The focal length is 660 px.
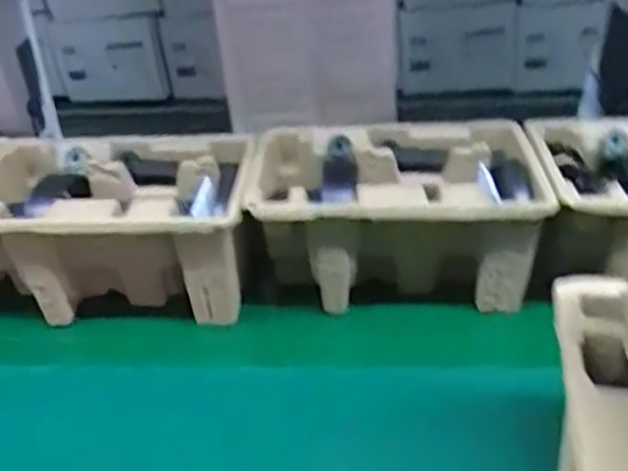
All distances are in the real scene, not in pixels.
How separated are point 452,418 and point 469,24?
1.908 feet

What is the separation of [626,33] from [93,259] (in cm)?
50.4

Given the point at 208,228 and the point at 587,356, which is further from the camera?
the point at 208,228

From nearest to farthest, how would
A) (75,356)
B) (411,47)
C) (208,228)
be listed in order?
(208,228) < (75,356) < (411,47)

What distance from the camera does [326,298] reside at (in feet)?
1.721

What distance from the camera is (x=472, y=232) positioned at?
48.5 centimetres

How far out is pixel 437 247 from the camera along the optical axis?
507mm

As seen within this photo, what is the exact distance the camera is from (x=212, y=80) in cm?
96.0

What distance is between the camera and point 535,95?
2.788 ft

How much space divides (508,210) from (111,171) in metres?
0.324

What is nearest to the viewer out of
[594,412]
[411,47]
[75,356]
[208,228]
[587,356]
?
[594,412]

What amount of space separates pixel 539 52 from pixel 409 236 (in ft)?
1.514

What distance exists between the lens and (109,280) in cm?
52.9

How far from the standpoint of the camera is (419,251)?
51.5cm

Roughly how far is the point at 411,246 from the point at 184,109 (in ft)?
1.760

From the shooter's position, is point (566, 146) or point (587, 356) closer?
point (587, 356)

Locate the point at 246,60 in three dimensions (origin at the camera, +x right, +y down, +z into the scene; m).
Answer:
(-0.058, -0.149, 0.559)

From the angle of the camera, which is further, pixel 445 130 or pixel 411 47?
pixel 411 47

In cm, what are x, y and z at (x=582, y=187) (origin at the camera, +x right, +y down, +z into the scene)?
(20.1, -3.6, 48.9)

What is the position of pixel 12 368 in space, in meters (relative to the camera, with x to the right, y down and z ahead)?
(-0.229, 0.101, 0.497)

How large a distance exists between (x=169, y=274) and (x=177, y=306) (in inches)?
1.13

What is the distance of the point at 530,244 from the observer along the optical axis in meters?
0.489

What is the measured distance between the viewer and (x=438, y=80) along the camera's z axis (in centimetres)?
90.8
